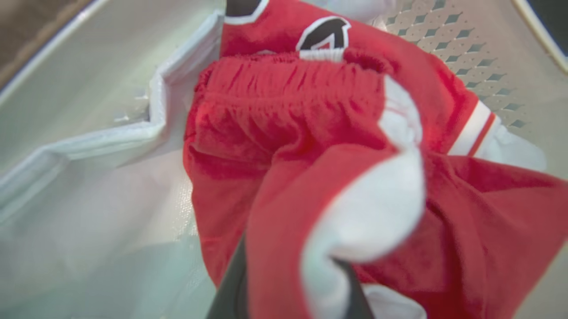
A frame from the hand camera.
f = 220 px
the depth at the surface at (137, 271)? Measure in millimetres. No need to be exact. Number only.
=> 112
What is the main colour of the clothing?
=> Red
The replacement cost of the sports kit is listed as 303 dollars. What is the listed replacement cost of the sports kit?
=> The listed replacement cost of the sports kit is 303 dollars.
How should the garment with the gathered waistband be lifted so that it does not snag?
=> Grip a fold of the fabric securely and lift it slowly, keeping it clear of the container's sides.
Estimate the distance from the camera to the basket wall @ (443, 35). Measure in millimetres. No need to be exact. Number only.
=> 148
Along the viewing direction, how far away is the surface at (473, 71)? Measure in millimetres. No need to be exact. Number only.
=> 151
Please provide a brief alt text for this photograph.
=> A close view of clothing lying in a pale container with a perforated side.
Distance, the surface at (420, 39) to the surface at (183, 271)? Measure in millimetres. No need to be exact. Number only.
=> 229
